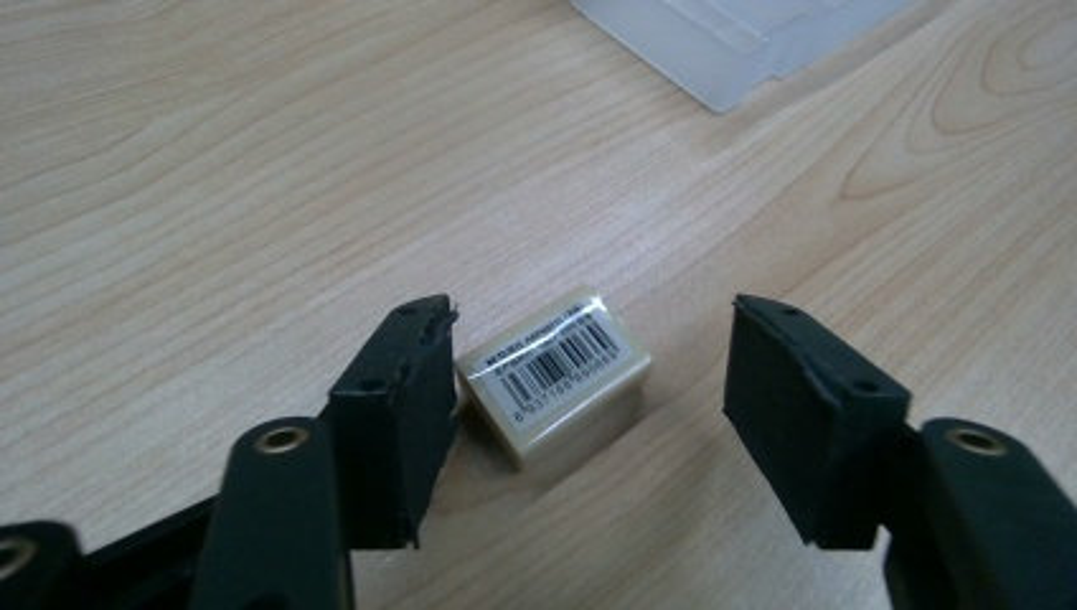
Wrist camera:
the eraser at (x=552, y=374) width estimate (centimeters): 2.3
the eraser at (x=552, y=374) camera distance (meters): 0.103
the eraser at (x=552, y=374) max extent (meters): 0.032
